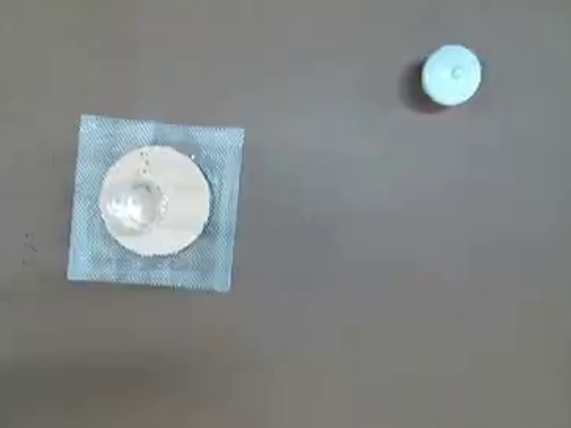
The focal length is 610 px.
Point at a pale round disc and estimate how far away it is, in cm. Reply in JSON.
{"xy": [156, 192], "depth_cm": 45.9}
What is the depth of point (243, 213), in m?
0.59
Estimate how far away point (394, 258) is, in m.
0.59
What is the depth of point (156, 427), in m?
0.61
